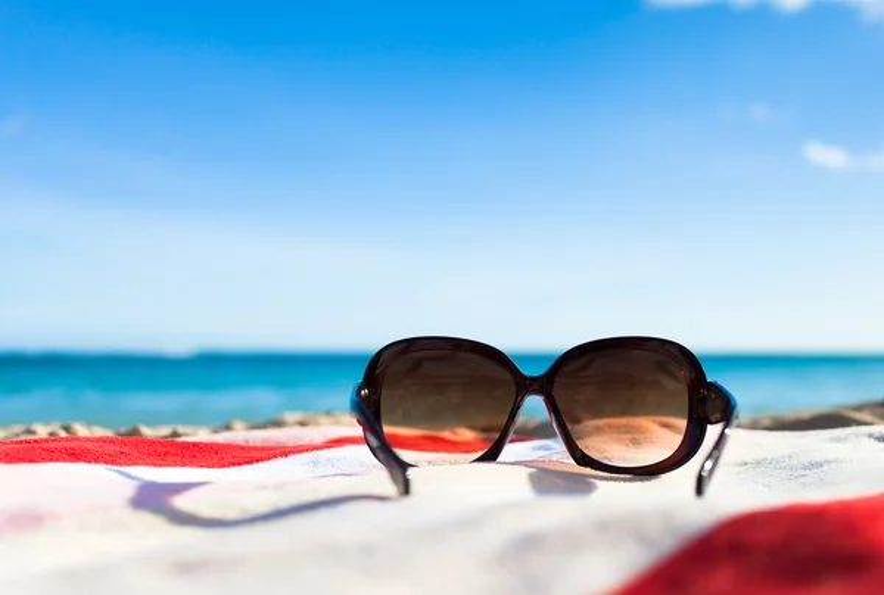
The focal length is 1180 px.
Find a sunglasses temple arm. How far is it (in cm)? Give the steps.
Location: (722, 438)
Edges: (702, 495), (727, 389)
Apparent span = sqrt((727 - 702)**2 + (495 - 389)**2) = 109 px
Physical span ~ 3.9 cm
Depth = focal length * physical span / apparent span = 1180 * 3.9 / 109 = 42.2 cm
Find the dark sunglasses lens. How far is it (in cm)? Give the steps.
Location: (444, 405)
Edges: (380, 417), (514, 392)
Apparent span = sqrt((514 - 380)**2 + (417 - 392)**2) = 136 px
Physical span ~ 5.5 cm
Depth = focal length * physical span / apparent span = 1180 * 5.5 / 136 = 47.7 cm
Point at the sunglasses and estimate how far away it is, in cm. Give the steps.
Location: (575, 391)
Edges: (351, 402), (734, 408)
Apparent span = sqrt((734 - 351)**2 + (408 - 402)**2) = 383 px
Physical span ~ 15.2 cm
Depth = focal length * physical span / apparent span = 1180 * 15.2 / 383 = 46.8 cm
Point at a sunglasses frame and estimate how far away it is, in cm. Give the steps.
Location: (693, 439)
Edges: (354, 395), (734, 413)
Apparent span = sqrt((734 - 354)**2 + (413 - 395)**2) = 380 px
Physical span ~ 14.4 cm
Depth = focal length * physical span / apparent span = 1180 * 14.4 / 380 = 44.7 cm
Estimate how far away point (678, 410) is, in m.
0.456
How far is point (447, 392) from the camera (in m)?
0.484
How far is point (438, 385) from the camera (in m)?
0.482
